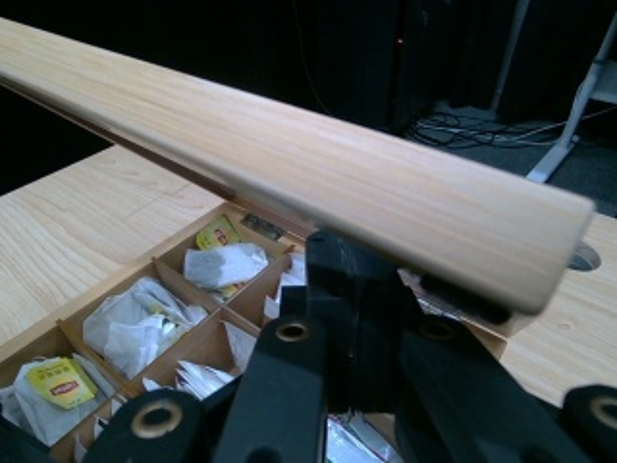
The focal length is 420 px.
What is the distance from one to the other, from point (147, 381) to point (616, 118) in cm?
240.7

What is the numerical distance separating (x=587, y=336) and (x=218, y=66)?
4.150 feet

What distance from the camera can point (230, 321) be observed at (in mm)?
257

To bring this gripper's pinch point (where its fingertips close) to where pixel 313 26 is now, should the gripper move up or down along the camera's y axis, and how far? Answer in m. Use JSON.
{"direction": "up", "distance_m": 0.819}

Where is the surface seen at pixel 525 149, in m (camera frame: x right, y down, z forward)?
(0.990, -0.375, 1.910)

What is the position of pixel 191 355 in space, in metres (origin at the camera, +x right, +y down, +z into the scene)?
(-0.069, 0.074, 0.248)

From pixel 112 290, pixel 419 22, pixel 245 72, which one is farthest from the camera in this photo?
pixel 419 22

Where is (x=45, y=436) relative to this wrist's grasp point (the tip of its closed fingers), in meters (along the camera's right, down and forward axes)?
(-0.140, 0.097, 0.095)

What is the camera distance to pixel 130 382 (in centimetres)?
22.0

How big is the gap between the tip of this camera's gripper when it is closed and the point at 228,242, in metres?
0.226

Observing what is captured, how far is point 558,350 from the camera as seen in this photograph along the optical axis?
320 millimetres

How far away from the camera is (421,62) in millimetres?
1857

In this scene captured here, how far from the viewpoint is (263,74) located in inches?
59.27

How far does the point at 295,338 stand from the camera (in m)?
0.070

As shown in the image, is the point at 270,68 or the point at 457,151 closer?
the point at 270,68

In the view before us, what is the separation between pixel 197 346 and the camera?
250 mm

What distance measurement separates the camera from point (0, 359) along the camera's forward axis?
0.230 metres

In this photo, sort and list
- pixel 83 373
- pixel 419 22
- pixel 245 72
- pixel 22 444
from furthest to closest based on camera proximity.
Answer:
pixel 419 22
pixel 245 72
pixel 83 373
pixel 22 444

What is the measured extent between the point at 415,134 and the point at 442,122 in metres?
0.206

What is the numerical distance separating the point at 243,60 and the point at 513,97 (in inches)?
56.56

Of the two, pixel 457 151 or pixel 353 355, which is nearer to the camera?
pixel 353 355

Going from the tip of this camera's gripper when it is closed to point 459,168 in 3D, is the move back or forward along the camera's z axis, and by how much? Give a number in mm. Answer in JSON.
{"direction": "back", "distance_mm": 61}

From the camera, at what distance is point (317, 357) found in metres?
0.064

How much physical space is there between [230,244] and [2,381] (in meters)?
0.162

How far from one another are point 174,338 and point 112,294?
5.8cm

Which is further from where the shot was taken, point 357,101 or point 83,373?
point 357,101

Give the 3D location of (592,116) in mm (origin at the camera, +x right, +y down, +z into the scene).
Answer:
(1380, -557, 2025)
